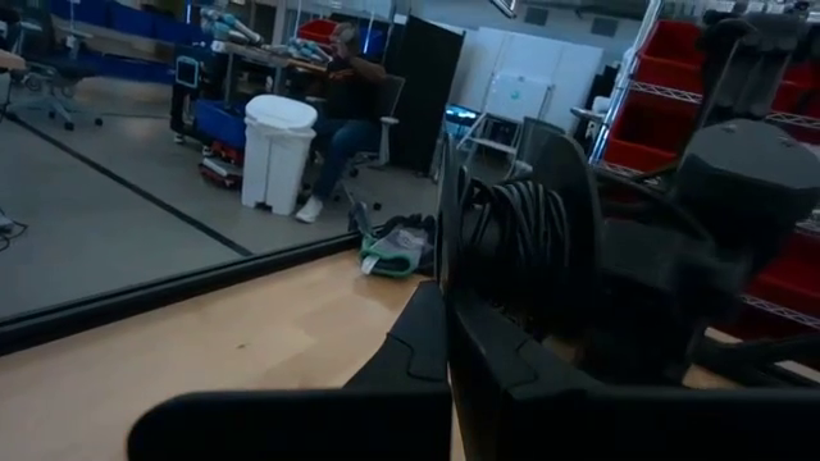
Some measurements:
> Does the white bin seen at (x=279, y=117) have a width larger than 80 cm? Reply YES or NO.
NO
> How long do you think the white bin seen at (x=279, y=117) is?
A ruler laid along the white bin seen at (x=279, y=117) would read about 73 cm.
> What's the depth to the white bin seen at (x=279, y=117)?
The estimated depth of the white bin seen at (x=279, y=117) from the camera is 260 cm.
